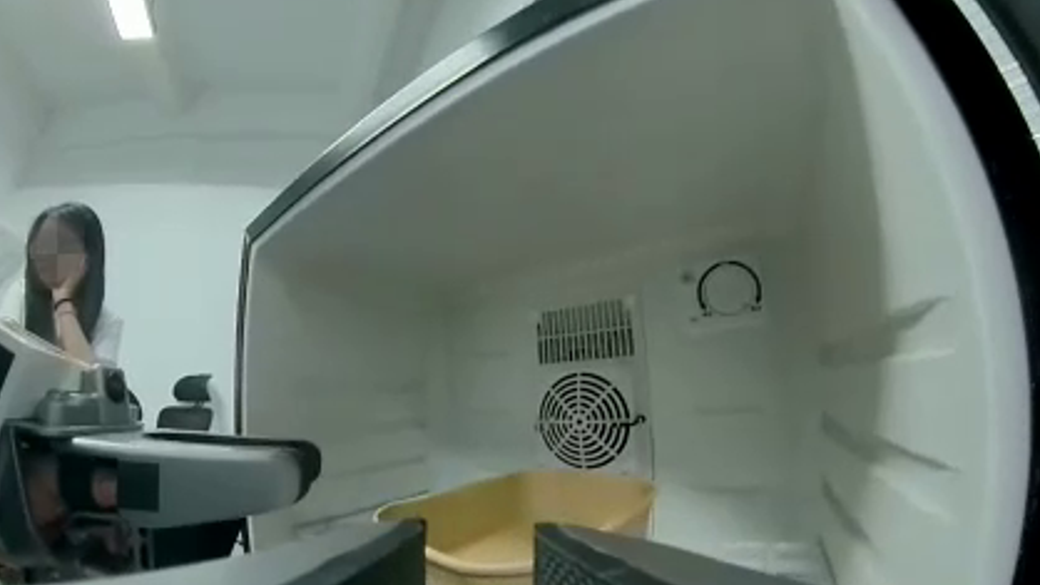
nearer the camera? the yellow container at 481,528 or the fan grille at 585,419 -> The yellow container.
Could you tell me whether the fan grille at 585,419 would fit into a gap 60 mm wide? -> No.
